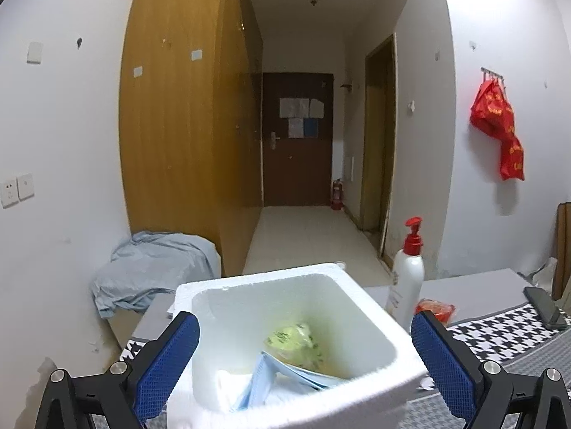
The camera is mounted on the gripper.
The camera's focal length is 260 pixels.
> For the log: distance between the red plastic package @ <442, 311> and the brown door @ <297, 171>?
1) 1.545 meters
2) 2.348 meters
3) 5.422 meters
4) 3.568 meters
4) 3.568 meters
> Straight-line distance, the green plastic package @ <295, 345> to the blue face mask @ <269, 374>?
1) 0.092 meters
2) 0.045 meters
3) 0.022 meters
2) 0.045 meters
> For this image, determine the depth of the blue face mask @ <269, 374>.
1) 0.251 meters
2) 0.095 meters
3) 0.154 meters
1) 0.251 meters
